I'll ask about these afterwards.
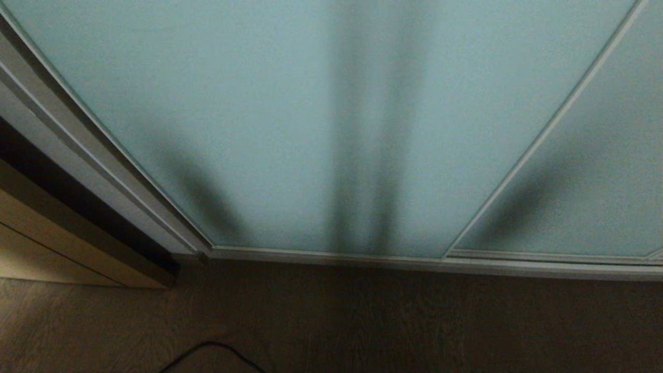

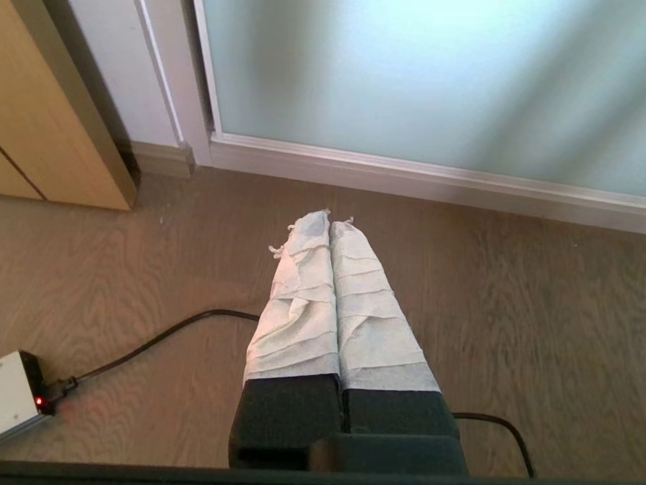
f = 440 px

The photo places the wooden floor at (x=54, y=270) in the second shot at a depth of 69.9 cm.
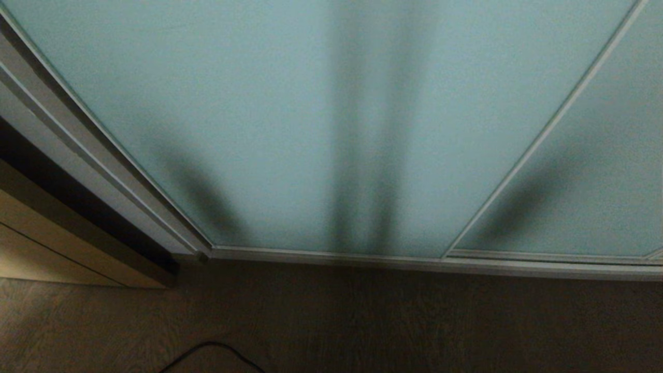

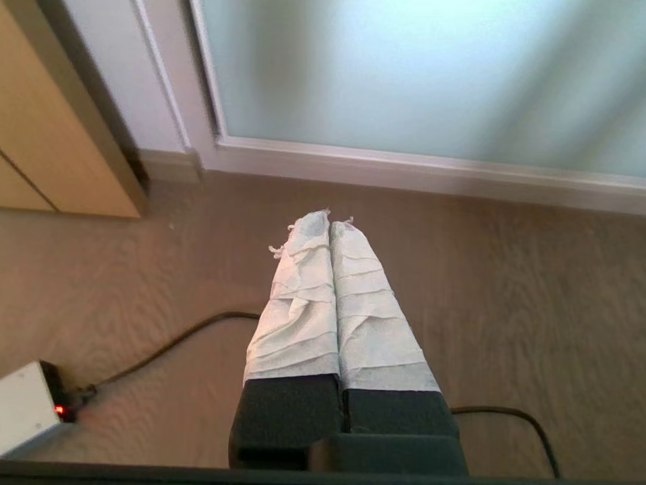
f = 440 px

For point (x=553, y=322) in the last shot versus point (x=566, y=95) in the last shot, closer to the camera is point (x=566, y=95) in the last shot.
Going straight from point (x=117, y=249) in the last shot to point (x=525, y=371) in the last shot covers 71.0 cm.
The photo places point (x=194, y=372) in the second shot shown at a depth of 66.2 cm.
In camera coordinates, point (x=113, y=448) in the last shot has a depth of 60.9 cm.
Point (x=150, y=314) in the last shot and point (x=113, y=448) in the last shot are 20.6 cm apart.
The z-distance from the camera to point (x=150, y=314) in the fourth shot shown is 70.0 cm.
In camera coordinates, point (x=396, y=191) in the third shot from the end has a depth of 84.1 cm.
